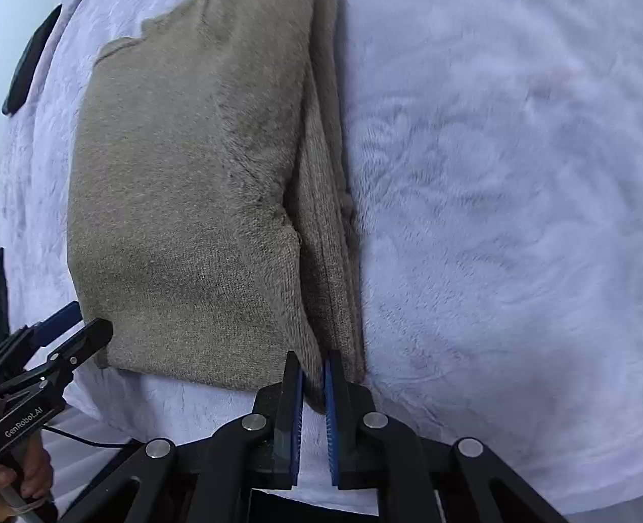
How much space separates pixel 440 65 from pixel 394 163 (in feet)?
0.203

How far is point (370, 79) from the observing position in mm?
139

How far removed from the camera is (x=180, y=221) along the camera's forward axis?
0.447 feet

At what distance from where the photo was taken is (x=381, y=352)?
0.131 m

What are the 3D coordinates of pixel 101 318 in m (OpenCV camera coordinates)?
(-0.153, 0.037, 0.174)

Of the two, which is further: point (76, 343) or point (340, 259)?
point (76, 343)

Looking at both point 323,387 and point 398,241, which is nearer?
point 323,387

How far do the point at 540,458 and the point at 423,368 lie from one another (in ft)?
0.257

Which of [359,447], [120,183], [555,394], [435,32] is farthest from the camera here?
[120,183]

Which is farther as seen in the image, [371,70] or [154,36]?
[154,36]

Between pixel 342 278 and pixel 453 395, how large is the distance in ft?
0.228

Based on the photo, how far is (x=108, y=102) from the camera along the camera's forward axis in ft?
0.539

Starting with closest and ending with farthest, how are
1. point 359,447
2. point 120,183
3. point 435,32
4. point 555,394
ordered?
point 359,447 → point 555,394 → point 435,32 → point 120,183

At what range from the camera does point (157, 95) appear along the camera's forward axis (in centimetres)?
15.2

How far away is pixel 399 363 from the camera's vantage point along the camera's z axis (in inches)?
4.98

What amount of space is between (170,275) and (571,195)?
19.3 cm

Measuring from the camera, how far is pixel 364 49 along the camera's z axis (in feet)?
0.458

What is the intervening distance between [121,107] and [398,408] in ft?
0.796

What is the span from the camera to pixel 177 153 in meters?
0.139

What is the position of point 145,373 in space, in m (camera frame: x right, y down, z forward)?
(-0.112, 0.070, 0.166)

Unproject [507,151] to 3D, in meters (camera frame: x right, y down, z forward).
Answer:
(0.082, -0.050, 0.114)

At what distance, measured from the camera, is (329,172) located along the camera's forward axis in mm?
126

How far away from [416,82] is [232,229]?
0.113 m
